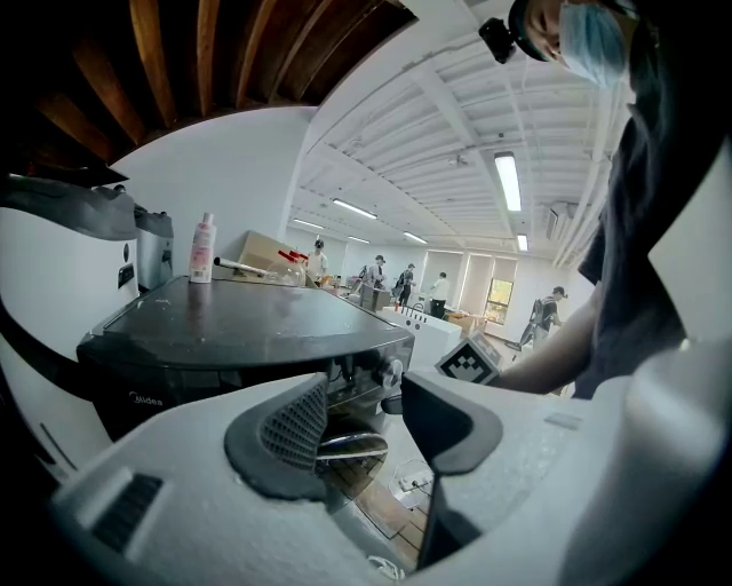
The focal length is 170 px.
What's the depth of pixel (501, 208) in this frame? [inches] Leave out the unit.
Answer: 92.7
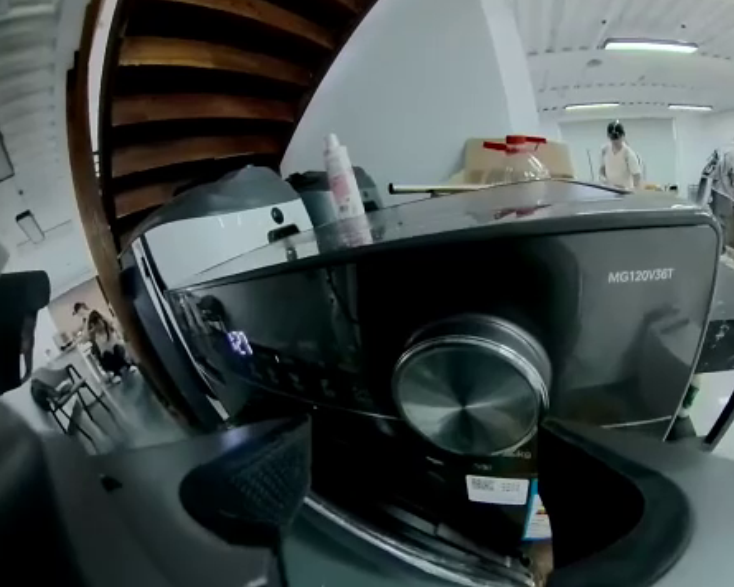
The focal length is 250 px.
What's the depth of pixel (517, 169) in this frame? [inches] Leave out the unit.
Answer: 25.6
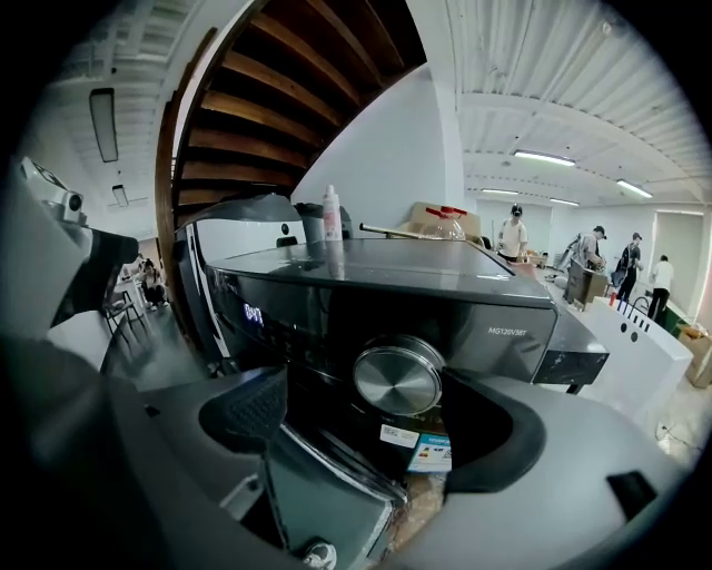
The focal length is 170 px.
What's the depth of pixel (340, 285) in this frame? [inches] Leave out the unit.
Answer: 5.0
